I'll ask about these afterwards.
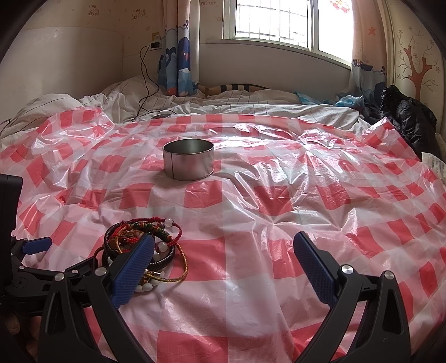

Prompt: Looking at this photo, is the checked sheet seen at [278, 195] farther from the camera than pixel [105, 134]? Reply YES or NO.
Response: NO

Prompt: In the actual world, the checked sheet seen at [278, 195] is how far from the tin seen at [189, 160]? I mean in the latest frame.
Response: 159 mm

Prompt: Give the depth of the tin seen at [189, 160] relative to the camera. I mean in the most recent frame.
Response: 284 mm

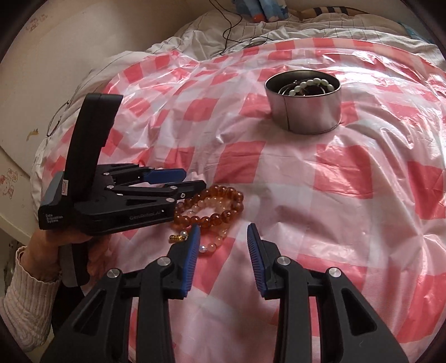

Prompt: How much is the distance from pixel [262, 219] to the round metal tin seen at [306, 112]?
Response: 120 mm

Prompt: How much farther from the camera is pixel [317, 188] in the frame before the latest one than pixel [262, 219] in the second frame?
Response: 123 mm

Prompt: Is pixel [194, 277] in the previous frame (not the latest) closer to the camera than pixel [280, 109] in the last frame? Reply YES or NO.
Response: YES

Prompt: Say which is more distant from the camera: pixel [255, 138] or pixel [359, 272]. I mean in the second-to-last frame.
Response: pixel [255, 138]

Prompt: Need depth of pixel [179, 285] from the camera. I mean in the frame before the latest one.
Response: 138 mm

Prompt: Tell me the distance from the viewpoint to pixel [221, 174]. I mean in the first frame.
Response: 308 mm

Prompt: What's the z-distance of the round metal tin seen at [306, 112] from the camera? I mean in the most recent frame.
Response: 154 mm

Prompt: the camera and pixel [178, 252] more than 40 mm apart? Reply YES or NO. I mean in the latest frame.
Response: YES

